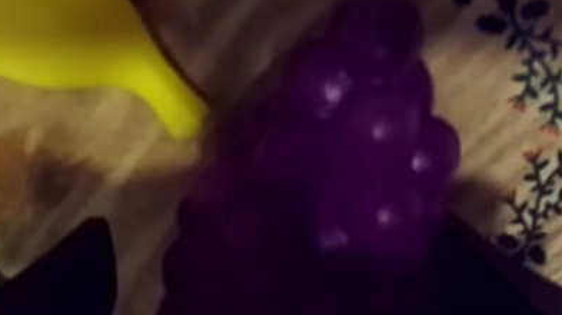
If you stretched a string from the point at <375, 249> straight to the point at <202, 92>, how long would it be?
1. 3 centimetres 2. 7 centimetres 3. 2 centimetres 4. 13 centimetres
2
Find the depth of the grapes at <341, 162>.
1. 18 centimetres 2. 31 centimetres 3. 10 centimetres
3
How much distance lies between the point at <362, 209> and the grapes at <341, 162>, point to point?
1 centimetre
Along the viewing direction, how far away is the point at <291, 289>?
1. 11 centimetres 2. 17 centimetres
1
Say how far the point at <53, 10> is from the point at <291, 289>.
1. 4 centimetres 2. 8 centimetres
2
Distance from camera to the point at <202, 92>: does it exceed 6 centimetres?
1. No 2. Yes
2
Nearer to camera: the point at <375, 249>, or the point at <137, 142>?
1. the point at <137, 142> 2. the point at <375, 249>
2
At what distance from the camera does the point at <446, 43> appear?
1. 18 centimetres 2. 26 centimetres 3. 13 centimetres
3
